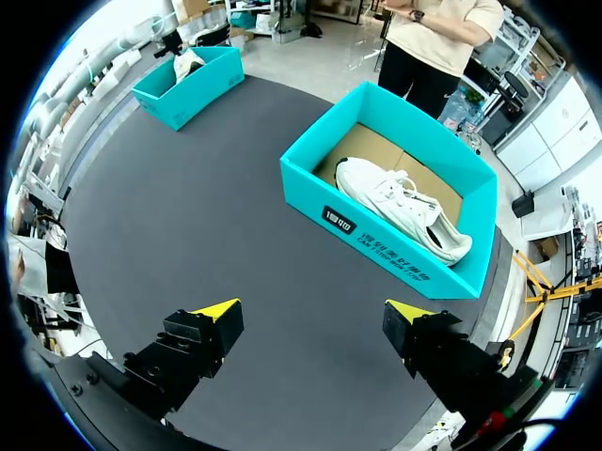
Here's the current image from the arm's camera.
larger camera distance the surface at (x=340, y=230) or the white shoe at (x=404, y=211) = surface at (x=340, y=230)
measured distance the surface at (x=347, y=198) to the white shoe at (x=404, y=211) (inches) = 4.3
depth reading for the surface at (x=355, y=85) (inches) = 65.0
distance camera to the surface at (x=260, y=393) (inches) = 11.0
measured depth of the surface at (x=347, y=198) (inches) = 9.7
